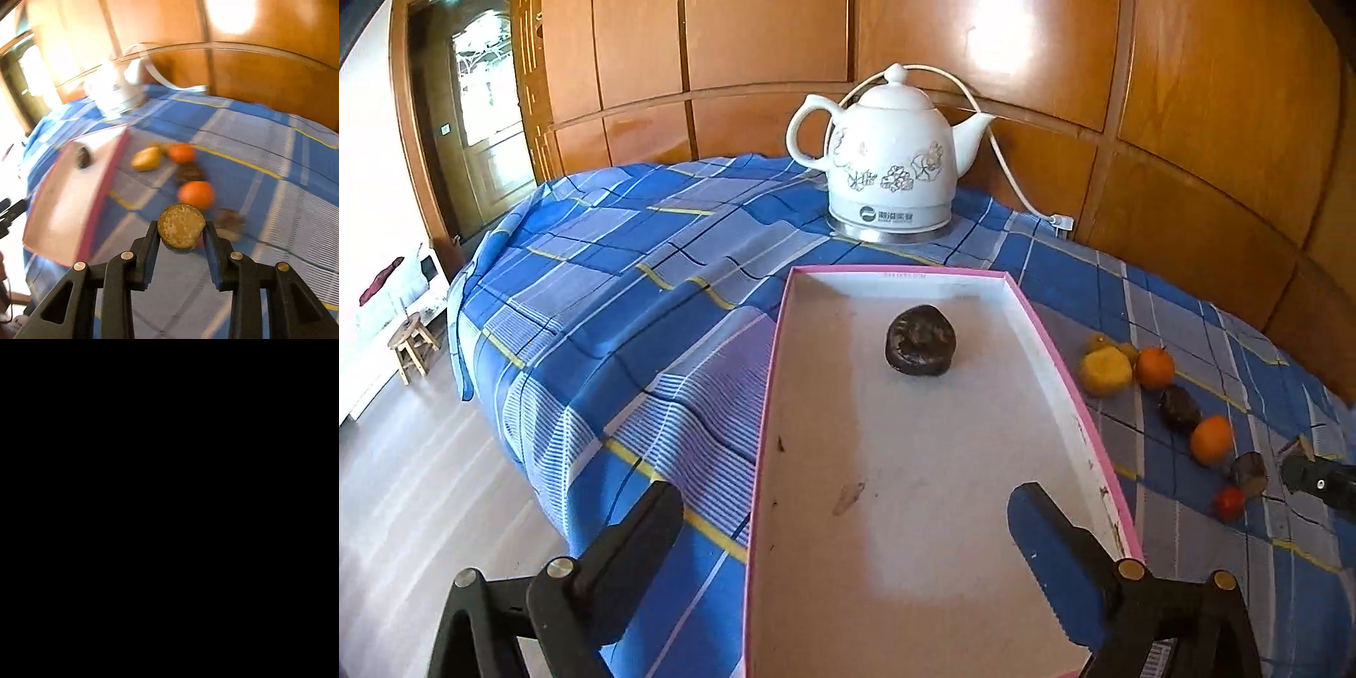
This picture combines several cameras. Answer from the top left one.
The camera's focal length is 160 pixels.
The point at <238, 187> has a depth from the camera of 21.5 cm.
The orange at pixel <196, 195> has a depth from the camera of 18.6 cm.
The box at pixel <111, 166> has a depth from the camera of 27.3 cm.
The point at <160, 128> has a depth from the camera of 34.6 cm.
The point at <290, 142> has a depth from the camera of 24.4 cm.
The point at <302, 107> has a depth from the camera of 28.1 cm.
